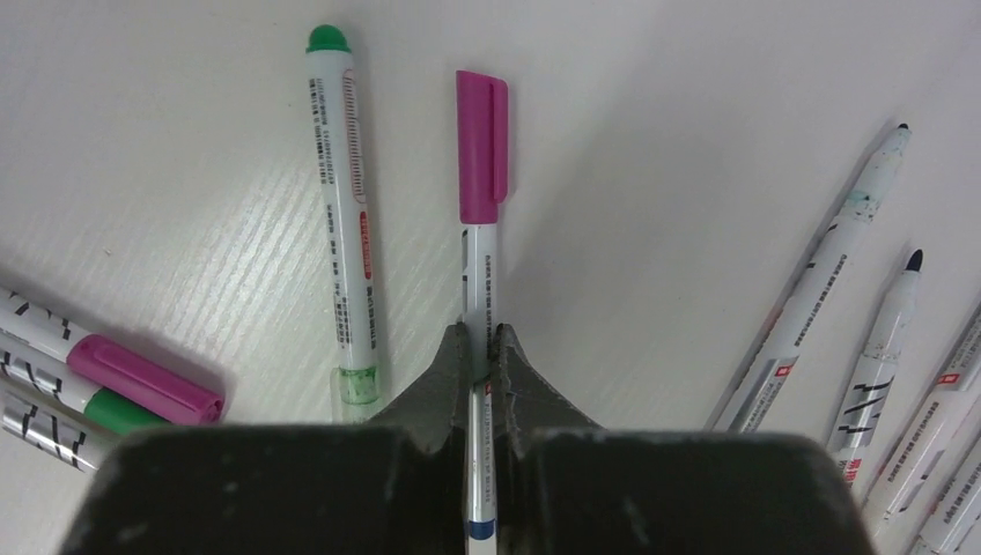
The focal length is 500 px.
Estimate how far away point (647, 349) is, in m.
0.157
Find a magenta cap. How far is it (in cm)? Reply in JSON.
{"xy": [481, 91], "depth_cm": 13.0}
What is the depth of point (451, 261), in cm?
14.8
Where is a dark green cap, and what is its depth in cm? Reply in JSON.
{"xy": [329, 39], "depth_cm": 12.7}
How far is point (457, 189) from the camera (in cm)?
14.4
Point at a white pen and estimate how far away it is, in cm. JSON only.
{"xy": [863, 404], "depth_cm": 16.4}
